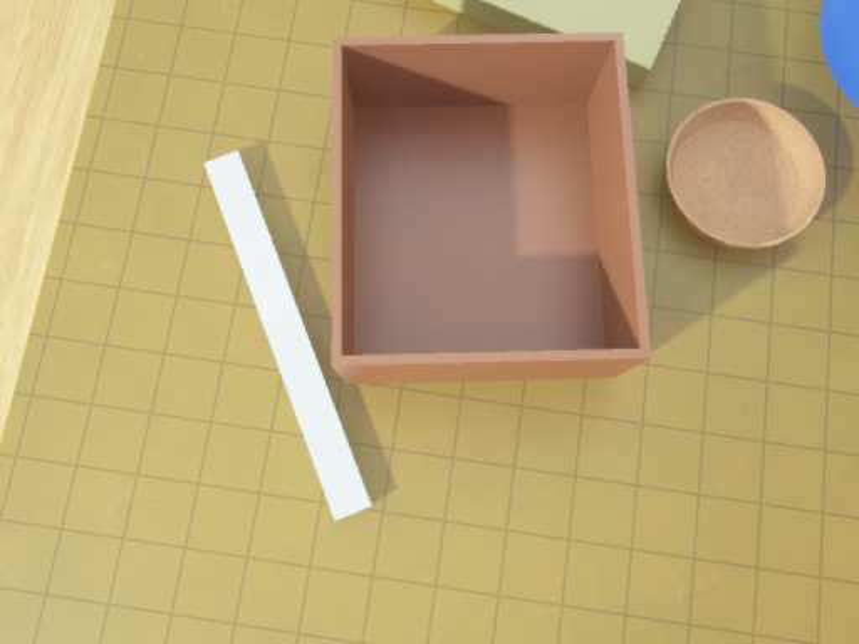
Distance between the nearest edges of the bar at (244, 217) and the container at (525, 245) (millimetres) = 8
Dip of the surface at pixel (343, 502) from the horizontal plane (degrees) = 0
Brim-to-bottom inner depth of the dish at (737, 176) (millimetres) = 11
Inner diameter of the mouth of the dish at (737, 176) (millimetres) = 70
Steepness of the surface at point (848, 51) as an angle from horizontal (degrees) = 81
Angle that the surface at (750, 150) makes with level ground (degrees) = 0
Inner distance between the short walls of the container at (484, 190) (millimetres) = 131
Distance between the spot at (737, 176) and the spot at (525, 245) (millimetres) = 108
